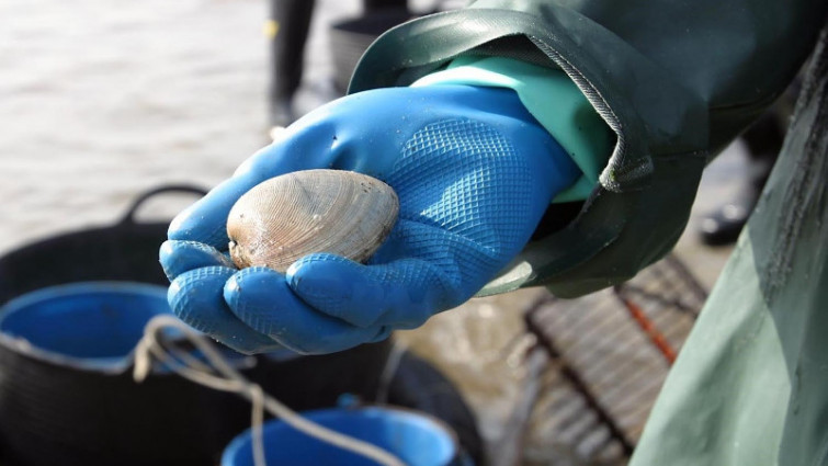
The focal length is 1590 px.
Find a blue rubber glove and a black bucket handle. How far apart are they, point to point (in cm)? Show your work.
Blue rubber glove: pixel (428, 247), depth ≈ 65.6 cm
Black bucket handle: pixel (154, 193), depth ≈ 161.5 cm
Gap across the image ≈ 27.4 cm
Depth gap = 161.5 − 65.6 = 95.9 cm
Total distance = √(gap across the image² + depth gap²) = √(27.4² + 95.9²) = 99.7 cm
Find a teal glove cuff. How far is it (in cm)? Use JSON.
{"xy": [543, 108], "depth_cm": 69.8}
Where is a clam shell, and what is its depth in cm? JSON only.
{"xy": [310, 218], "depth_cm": 70.0}
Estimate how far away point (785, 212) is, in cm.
73.7
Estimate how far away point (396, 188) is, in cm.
69.0
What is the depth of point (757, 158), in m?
2.28
